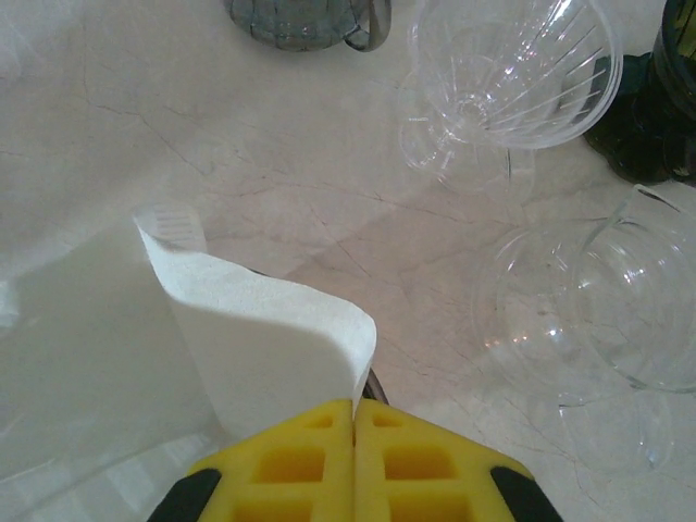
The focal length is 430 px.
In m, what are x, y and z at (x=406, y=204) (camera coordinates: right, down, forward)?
(0.041, -0.037, 0.275)

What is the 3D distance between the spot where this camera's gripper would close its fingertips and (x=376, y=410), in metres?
0.012

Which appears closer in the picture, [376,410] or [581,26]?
[376,410]

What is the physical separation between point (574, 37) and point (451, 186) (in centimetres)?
10.2

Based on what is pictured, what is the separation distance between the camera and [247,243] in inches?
10.45

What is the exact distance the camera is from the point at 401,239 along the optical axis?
0.271 m

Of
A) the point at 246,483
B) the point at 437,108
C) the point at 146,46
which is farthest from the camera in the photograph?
the point at 146,46

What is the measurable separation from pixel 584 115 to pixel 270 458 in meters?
0.213

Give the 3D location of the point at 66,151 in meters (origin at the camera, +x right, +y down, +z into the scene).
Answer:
(-0.176, -0.071, 0.270)

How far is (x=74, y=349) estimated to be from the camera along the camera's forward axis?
239 millimetres

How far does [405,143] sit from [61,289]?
23.0 centimetres

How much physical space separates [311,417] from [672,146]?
0.277 meters

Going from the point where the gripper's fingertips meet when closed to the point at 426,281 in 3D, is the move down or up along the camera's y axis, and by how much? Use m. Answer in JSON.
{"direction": "up", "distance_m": 0.023}

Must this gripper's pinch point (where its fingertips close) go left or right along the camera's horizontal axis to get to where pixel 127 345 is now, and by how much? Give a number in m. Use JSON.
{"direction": "left", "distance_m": 0.123}

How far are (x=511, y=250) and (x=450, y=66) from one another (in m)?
0.118

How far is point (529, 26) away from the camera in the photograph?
23.1 cm

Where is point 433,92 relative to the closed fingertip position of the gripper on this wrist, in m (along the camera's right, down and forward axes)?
(0.041, -0.115, 0.108)

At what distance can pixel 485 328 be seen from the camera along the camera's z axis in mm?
264

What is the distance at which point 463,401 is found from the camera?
0.838 ft

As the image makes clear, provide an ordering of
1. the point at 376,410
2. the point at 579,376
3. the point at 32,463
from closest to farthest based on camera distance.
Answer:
the point at 376,410 → the point at 32,463 → the point at 579,376

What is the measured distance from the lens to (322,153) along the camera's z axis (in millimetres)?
278

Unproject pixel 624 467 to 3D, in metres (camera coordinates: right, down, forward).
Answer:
(0.169, 0.123, 0.254)

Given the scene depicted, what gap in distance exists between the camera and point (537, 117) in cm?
24.0

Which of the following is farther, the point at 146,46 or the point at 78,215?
the point at 146,46

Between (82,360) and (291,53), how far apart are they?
0.232 m

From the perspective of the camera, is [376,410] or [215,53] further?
[215,53]

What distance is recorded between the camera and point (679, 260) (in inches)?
10.97
